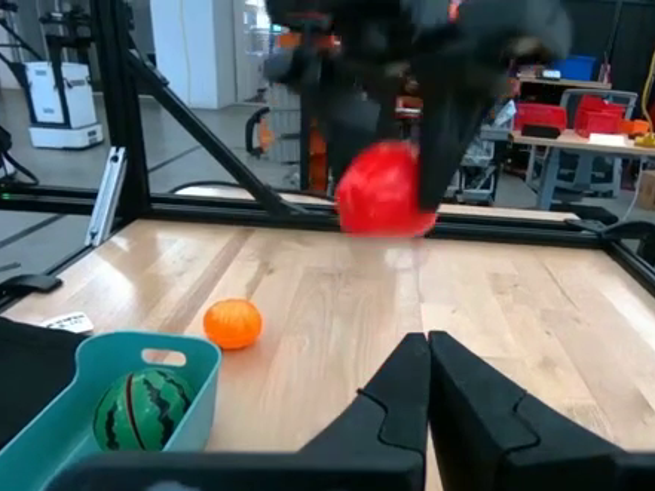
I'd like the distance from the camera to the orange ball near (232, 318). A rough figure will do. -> Approx. 43 centimeters
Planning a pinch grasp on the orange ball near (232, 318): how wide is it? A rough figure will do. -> Approx. 5 centimeters
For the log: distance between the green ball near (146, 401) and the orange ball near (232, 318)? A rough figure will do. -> Approx. 15 centimeters
